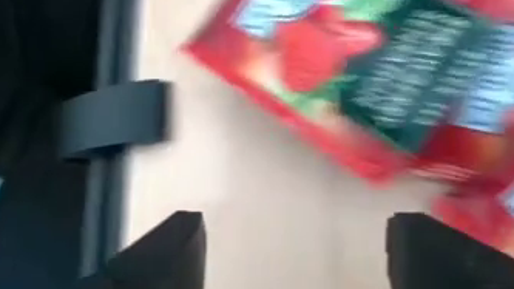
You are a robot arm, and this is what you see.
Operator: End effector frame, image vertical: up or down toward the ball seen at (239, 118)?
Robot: I can't tell, because I don't see any ball.
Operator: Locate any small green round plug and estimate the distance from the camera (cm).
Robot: I can't tell, because I don't see any small green round plug.
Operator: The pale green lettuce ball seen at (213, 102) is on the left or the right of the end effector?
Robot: I don't see a pale green lettuce ball.
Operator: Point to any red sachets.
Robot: (371, 27)
